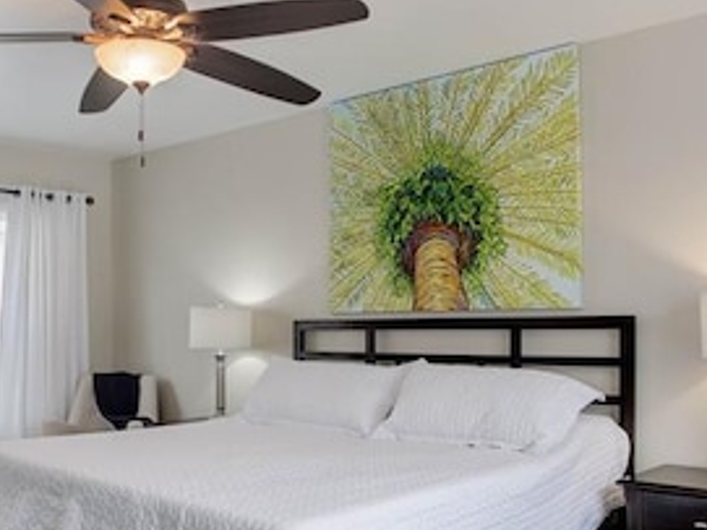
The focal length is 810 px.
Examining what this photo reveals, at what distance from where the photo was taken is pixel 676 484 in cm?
305

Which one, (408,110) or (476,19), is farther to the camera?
(408,110)

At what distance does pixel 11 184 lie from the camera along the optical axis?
18.5 ft

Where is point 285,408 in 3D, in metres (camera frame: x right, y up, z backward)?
(-0.35, -0.74, -4.06)

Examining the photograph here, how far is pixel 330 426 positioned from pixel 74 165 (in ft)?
10.9

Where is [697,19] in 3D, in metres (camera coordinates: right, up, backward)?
(1.45, 1.02, -3.61)

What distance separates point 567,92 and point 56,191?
12.0 ft

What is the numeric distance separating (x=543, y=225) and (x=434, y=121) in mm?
850

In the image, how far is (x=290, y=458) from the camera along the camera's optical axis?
3.05 metres

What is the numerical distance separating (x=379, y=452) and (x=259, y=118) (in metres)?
2.65

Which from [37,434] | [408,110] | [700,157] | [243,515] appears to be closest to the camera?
[243,515]

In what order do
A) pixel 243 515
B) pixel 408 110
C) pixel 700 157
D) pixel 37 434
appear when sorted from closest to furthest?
pixel 243 515, pixel 700 157, pixel 408 110, pixel 37 434

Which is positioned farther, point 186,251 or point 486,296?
point 186,251

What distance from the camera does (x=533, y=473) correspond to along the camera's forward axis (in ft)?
9.62

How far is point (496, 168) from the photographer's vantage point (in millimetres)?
4152

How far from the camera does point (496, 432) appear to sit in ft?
10.9

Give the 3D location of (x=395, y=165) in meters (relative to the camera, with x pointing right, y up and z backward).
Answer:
(0.22, 0.53, -4.52)

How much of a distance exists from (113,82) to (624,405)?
8.38 ft

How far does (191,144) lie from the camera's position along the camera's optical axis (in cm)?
568

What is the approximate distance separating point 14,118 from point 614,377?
3.80 m

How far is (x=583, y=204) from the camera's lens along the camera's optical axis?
3.87 metres

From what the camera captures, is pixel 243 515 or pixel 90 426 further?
pixel 90 426

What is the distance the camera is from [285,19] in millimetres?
2541
